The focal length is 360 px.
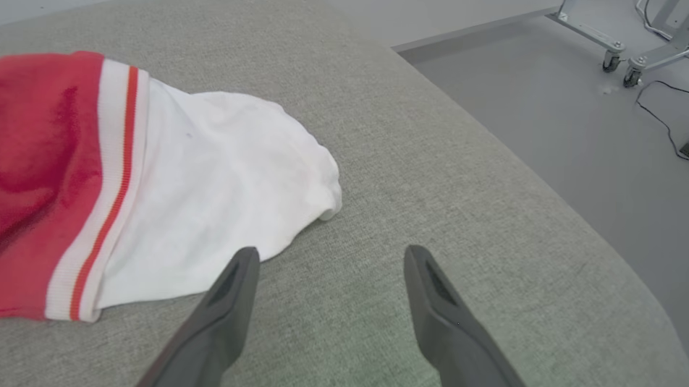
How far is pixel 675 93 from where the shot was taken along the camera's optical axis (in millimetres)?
941

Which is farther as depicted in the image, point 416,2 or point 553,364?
point 416,2

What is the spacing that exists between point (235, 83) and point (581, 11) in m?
1.370

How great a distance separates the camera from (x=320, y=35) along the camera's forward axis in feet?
0.973

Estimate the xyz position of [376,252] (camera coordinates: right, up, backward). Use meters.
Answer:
(0.015, -0.027, -0.168)

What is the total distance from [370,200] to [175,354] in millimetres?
129

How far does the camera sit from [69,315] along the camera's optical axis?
12.3cm

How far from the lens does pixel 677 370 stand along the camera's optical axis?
0.161 m

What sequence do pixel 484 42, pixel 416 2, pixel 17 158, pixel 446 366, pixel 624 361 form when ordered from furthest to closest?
pixel 484 42, pixel 416 2, pixel 624 361, pixel 17 158, pixel 446 366

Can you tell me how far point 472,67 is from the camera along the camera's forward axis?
1.005 m

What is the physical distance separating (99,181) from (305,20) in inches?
9.19

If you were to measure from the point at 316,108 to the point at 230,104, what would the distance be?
2.44 inches

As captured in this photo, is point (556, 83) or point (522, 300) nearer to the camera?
point (522, 300)

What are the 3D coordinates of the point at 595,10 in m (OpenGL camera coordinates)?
(0.818, 0.599, -1.190)

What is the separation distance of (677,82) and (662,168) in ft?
1.230

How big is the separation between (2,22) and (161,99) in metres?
0.434

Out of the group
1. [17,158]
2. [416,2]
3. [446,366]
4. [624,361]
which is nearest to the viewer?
[446,366]

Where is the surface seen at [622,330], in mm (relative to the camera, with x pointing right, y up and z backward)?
(126, -62, -167)

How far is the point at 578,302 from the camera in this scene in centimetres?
17.1

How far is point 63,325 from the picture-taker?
0.128m

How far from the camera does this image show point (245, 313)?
0.089 meters

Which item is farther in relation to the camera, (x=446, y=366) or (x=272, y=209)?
(x=272, y=209)

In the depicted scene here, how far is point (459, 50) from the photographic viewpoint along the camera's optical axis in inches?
41.60
